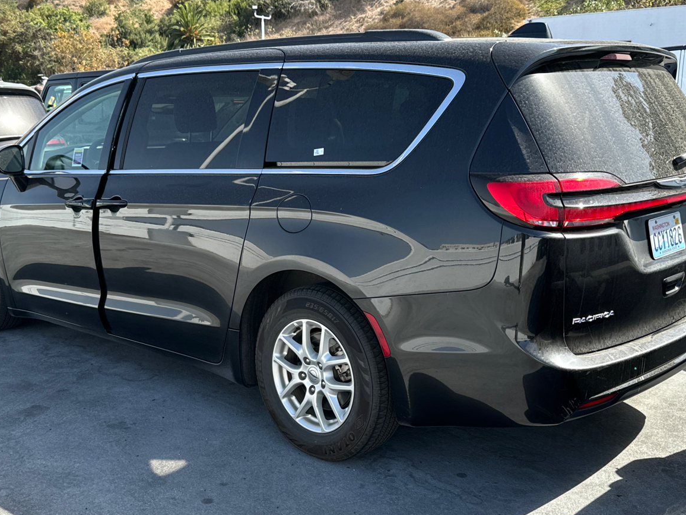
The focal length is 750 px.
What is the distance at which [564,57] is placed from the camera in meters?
3.01

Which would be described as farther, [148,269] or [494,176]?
[148,269]

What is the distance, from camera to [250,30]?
48157 mm

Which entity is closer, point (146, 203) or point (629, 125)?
point (629, 125)

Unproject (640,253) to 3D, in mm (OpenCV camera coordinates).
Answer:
(1172, -15, 2979)

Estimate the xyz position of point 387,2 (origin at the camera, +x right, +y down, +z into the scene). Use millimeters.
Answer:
(2697, -15348, 44873)

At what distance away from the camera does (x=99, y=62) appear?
41.7 m

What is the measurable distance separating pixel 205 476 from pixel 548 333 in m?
1.64

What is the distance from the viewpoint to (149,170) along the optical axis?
407 cm

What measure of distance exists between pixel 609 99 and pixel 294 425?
200cm

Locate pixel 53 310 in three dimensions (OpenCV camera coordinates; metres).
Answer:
(-1.86, 0.34, 4.77)

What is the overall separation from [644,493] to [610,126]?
1.52m

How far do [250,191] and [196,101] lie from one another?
761 millimetres

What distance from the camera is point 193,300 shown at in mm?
3843

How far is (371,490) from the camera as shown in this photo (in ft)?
10.6

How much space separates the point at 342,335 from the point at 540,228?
38.6 inches

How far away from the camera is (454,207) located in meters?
2.86

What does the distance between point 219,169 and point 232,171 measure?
3.9 inches

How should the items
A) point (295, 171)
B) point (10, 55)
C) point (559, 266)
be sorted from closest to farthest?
1. point (559, 266)
2. point (295, 171)
3. point (10, 55)

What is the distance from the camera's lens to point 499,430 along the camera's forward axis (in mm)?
3844

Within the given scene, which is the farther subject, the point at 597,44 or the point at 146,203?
the point at 146,203

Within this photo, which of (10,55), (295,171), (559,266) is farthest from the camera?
(10,55)

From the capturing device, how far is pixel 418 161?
9.84ft
